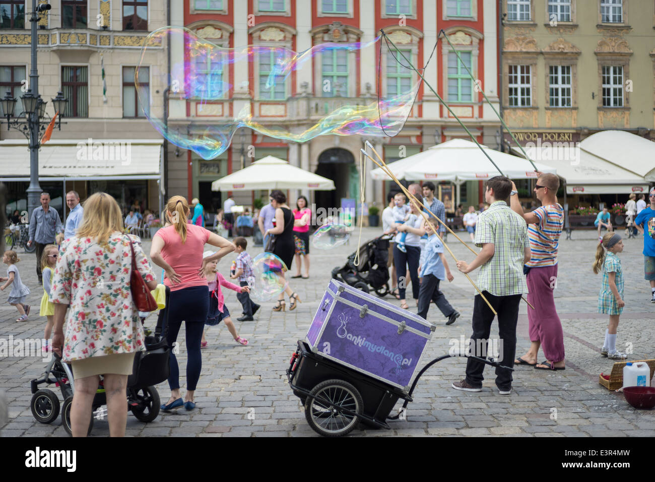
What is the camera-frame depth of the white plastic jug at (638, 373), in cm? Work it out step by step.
Edge pixels: (622, 374), (650, 374)
True size parallel to the image plane ≈ 21.2 cm
Apparent size = 650 − 622 = 28 px
Focal length ≈ 700 px
Depth = focal length × true size / apparent size = 700 × 21.2 / 28 = 530.0 cm
